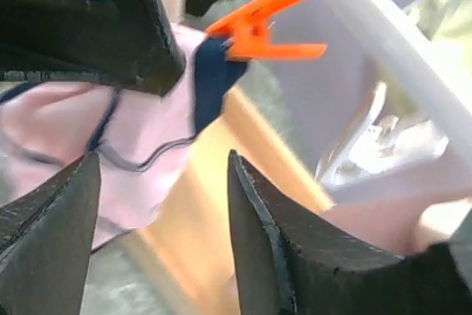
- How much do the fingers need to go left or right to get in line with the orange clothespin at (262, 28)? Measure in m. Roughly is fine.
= right 0.04
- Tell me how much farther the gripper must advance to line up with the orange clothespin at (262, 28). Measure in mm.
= 64
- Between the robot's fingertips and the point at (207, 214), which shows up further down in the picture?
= the point at (207, 214)
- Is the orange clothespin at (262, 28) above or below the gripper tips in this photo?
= above
